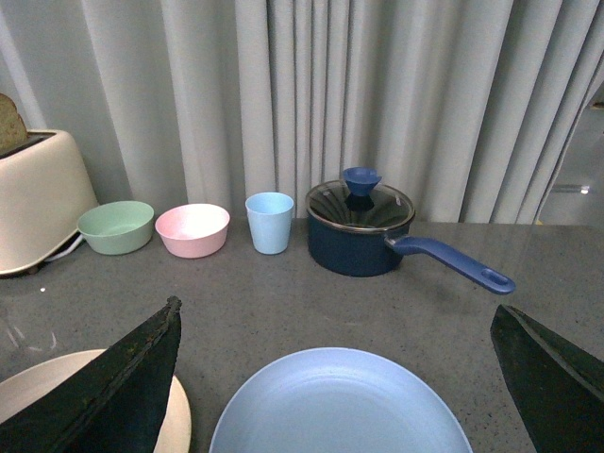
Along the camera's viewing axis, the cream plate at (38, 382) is 14.5 in out.
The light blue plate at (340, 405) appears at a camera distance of 14.6 in.
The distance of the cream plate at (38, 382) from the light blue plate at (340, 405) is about 11.8 in.
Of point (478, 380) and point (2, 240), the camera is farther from point (2, 240).
